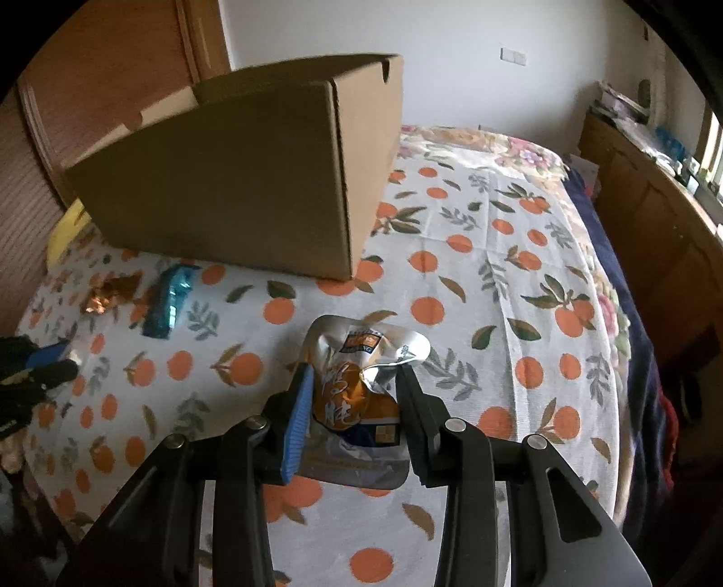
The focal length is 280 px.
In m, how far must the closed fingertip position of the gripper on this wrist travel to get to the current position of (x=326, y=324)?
0.032

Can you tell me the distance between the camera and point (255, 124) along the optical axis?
9.9 cm

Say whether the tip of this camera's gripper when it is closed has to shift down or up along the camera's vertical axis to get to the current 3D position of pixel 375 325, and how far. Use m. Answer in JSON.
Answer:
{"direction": "up", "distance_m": 0.023}

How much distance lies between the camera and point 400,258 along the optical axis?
0.193 meters

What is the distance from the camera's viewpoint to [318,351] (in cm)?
13.4

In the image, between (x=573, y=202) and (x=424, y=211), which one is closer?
(x=424, y=211)

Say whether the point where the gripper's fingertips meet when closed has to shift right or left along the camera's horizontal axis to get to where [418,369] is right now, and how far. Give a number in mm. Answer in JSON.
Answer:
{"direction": "right", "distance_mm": 34}

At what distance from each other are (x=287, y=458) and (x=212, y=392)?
3.83 inches

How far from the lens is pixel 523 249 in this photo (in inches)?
7.67

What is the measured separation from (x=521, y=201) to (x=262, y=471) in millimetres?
300

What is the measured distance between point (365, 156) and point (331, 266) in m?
0.071

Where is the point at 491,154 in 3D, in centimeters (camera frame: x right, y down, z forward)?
(51.7, -54.4, 85.2)

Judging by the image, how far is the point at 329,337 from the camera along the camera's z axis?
0.453ft

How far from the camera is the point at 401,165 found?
0.278m

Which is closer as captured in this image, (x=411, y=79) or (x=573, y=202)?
(x=573, y=202)

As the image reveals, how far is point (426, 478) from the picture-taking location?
0.066 metres

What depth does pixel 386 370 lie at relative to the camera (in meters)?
0.117

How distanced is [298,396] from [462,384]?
0.296 ft

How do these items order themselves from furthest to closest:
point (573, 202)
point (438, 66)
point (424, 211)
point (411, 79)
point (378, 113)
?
point (411, 79) > point (438, 66) > point (573, 202) > point (424, 211) > point (378, 113)

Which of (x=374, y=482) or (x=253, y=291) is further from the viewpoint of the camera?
(x=253, y=291)

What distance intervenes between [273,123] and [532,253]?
0.206 m

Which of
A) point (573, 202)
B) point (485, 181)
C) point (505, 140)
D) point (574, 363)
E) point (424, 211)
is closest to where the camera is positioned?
point (574, 363)

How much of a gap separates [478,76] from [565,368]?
190.3 centimetres

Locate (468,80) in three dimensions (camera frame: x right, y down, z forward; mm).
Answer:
(724, -1384, 1242)

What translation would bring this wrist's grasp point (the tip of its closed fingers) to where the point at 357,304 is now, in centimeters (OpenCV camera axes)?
(0.1, -3.3, 4.3)

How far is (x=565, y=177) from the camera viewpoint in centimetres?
75.7

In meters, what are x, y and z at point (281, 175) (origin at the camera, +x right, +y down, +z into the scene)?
(-0.035, -0.059, 0.121)
